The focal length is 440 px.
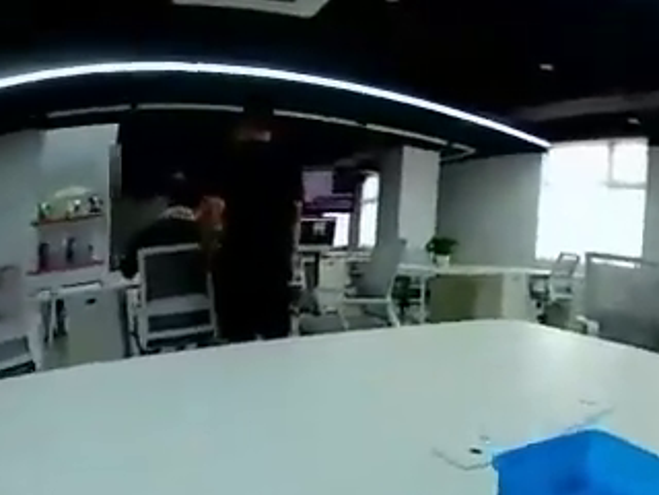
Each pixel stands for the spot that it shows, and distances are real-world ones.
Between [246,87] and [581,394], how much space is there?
442.9 centimetres

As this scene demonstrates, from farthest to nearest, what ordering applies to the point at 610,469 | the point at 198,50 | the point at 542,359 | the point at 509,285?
the point at 509,285
the point at 198,50
the point at 542,359
the point at 610,469

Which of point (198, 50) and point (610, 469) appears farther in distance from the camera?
point (198, 50)

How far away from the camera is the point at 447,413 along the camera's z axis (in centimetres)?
48.3

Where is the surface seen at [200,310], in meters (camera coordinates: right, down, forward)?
(-0.742, 0.313, 2.397)

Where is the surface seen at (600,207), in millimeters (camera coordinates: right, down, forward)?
(2986, -607, 4267)

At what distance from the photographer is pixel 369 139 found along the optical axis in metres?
5.406

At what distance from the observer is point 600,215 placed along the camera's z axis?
4263 millimetres

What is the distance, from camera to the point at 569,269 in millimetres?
3994

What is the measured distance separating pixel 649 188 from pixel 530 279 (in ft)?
5.914

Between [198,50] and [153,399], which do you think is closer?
[153,399]

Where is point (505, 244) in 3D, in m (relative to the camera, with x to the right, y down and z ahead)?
(2.084, -0.083, 4.932)

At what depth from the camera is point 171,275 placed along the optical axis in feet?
7.651

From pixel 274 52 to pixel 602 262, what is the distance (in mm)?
2911

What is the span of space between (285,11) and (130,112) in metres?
2.834

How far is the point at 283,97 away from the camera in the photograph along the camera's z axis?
4.609 metres

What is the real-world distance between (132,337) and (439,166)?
4.486m

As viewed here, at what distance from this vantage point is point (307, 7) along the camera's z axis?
2.473 meters

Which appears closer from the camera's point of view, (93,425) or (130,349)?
(93,425)

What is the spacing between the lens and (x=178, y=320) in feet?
7.722

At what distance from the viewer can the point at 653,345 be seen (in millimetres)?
1626

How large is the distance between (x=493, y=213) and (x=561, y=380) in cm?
485.9

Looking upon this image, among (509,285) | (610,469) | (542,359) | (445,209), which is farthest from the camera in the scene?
(445,209)
